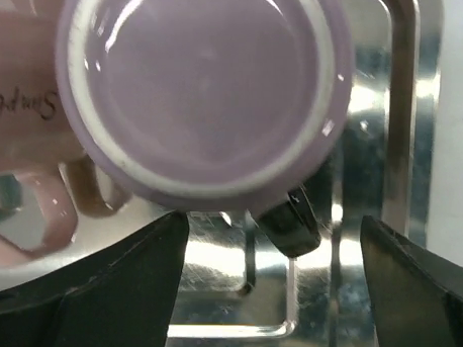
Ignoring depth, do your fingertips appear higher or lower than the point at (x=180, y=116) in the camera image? lower
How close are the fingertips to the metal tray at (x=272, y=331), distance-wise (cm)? 9.4
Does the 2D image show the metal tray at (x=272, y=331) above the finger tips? no
